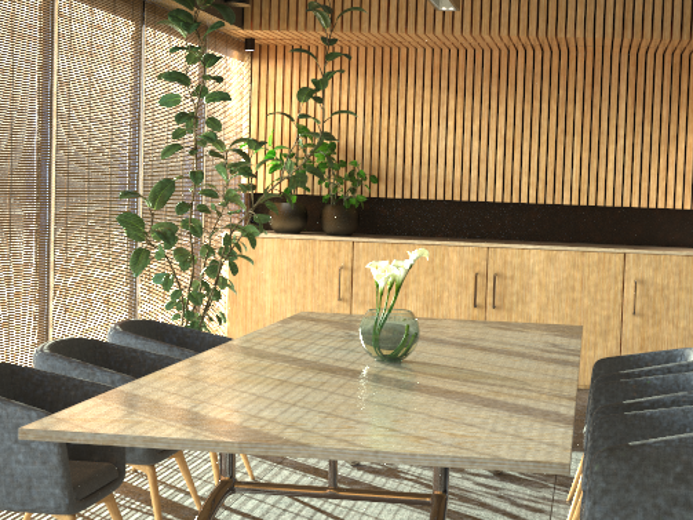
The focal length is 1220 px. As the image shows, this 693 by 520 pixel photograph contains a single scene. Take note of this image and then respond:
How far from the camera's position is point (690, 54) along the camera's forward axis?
1111 centimetres

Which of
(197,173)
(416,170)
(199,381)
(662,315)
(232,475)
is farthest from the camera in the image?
(416,170)

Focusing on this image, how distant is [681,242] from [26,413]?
7859 mm

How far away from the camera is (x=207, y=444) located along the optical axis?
4.01 m

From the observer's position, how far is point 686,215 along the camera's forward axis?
11.3 meters

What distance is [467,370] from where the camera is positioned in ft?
18.5

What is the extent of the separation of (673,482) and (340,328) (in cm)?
295

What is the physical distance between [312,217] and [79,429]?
8017 mm

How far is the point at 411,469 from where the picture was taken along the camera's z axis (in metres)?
7.63

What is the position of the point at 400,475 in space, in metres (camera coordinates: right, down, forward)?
(0.33, 1.32, 7.48)

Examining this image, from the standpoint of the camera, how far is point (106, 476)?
534 centimetres

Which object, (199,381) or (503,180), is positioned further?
(503,180)

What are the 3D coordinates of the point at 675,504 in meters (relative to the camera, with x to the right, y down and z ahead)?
(1.22, 0.91, 4.46)

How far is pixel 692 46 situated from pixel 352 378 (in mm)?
6355

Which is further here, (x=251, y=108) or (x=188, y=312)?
(x=251, y=108)

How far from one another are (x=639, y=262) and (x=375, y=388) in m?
6.13

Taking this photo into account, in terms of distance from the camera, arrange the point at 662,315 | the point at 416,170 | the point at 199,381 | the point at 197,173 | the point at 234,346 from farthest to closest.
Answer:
the point at 416,170
the point at 662,315
the point at 197,173
the point at 234,346
the point at 199,381

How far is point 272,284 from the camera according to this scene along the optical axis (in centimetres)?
1136

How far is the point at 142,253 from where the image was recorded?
894 cm

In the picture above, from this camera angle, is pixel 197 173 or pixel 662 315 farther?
pixel 662 315

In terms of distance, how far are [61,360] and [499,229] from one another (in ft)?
21.4

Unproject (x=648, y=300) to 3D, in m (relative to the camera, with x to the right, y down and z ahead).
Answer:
(2.68, 0.36, 10.67)

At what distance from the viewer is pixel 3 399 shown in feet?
16.3
